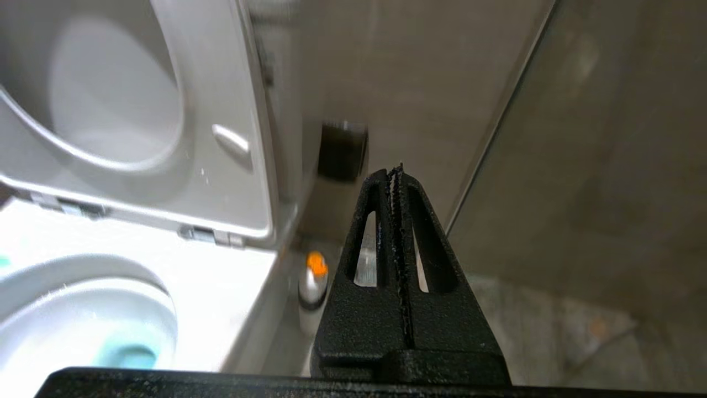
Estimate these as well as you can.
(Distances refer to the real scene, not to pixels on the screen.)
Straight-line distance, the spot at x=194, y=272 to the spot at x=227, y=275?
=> About 4.3 cm.
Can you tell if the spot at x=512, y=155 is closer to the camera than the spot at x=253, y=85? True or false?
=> False.
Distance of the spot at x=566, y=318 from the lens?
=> About 90.5 cm.
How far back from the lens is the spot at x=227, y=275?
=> About 47.2 cm.
